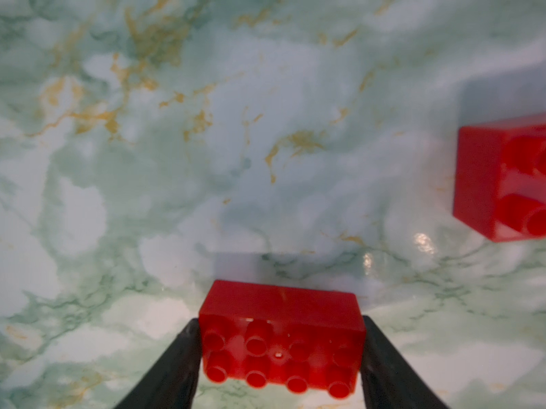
Does the long brick at (280, 339) sit beyond the 4.9 centimeters mark from the camera? Yes or no?
yes
Does the small brick at (521, 178) sit beyond the 20 centimeters mark from the camera? Yes or no?
no
Does point (406, 99) sit beyond the 19 centimeters mark from the camera? Yes or no?
no
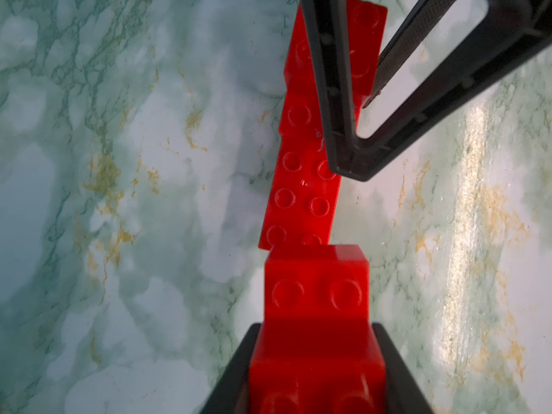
Does the long brick at (299, 198) sit beyond the 9.7 centimeters mark from the camera? Yes or no?
yes
Does point (390, 392) sit beyond the 4 centimeters mark from the camera? Yes or no?
yes
Does point (127, 319) sit beyond the 13 centimeters mark from the camera? Yes or no?
yes
